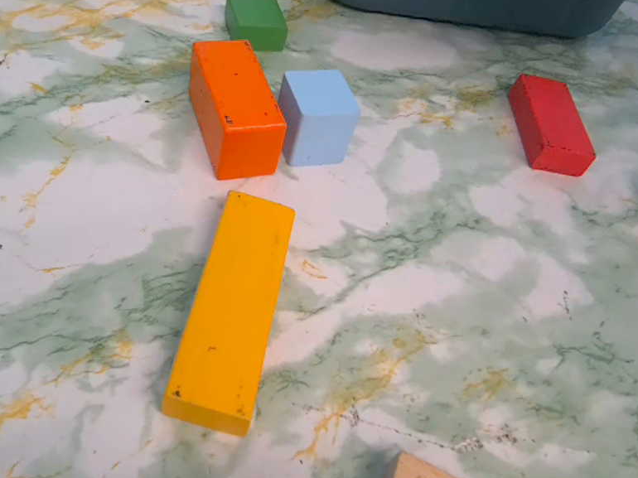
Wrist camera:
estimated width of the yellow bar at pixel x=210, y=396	3 cm.
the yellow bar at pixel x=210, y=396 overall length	9 cm.
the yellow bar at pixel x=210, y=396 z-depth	18 cm.
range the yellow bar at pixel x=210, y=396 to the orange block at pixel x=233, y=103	12 cm.
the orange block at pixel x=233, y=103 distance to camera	25 cm.
